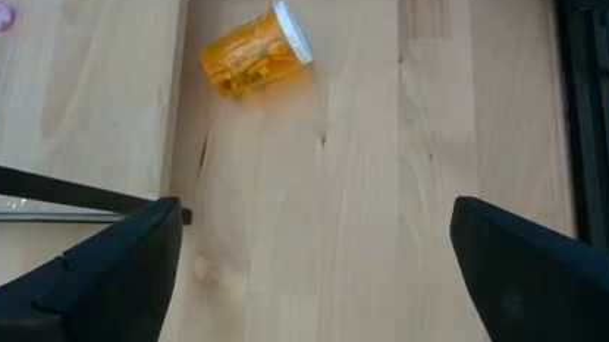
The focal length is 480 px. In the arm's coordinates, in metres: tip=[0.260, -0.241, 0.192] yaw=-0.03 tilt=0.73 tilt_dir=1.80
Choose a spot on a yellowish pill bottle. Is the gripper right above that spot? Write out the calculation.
Yellowish pill bottle: at (260, 53)
Where the gripper would land: (361, 280)
Offset right in the picture ≈ -0.053 m
Offset up in the picture ≈ 0.142 m
Picture right, in the arm's axes = (cos(yaw), sin(yaw)) = (cos(-0.03), sin(-0.03)) = (1.000, -0.030)
Picture up, in the arm's axes = (-sin(yaw), cos(yaw)) = (0.030, 1.000)
Move = offset right × picture right + offset up × picture up = -0.053 × (1.000, -0.030) + 0.142 × (0.030, 1.000) = (-0.049, 0.144) m
Goal = tip + move = (0.260, -0.241) + (-0.049, 0.144) = (0.211, -0.097) m
Length of the move = √((-0.049)² + 0.144²) = 0.152 m
Lined up (within 0.02 m)? 0.152 ≥ 0.02, so no
